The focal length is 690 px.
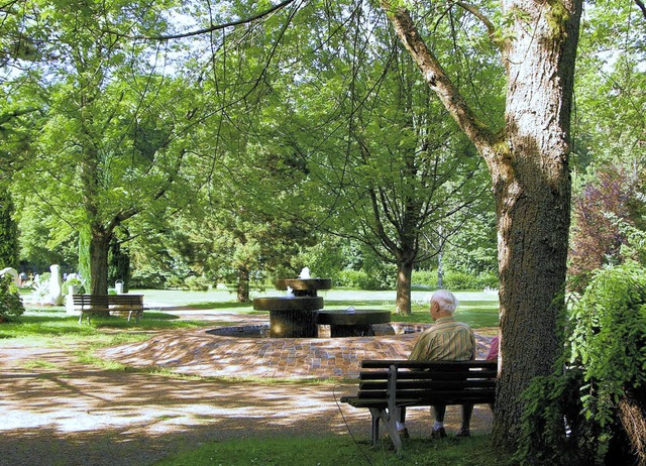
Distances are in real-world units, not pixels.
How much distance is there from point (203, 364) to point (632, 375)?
26.6ft

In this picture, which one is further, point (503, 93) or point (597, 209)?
point (597, 209)

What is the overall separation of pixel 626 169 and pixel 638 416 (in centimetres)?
2235

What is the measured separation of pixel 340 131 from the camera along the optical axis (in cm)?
1728

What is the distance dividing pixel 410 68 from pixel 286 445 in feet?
35.9

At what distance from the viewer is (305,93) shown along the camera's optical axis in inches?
615

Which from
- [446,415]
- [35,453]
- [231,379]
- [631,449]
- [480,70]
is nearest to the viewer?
[631,449]

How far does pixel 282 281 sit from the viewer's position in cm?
1527

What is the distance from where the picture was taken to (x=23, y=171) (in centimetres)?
1653

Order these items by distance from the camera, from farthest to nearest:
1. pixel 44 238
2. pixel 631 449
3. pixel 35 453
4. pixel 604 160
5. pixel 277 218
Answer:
pixel 44 238
pixel 277 218
pixel 604 160
pixel 35 453
pixel 631 449

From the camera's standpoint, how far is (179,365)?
37.2ft

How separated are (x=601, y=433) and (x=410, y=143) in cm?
1289

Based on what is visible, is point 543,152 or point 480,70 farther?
point 480,70

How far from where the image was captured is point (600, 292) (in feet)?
13.8

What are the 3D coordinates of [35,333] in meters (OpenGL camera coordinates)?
(-7.09, -2.48, -17.11)

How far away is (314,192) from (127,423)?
1252 cm

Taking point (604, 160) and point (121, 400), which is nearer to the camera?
point (121, 400)

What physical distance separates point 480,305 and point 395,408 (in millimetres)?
26360

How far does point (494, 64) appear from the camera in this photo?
56.1 ft

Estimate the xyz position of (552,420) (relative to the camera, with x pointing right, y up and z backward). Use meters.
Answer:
(1.43, -1.17, -4.32)

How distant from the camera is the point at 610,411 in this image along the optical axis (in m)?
4.15

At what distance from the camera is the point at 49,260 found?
5084 centimetres

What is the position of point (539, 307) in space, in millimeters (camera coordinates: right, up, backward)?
(1540, -528, -4926)
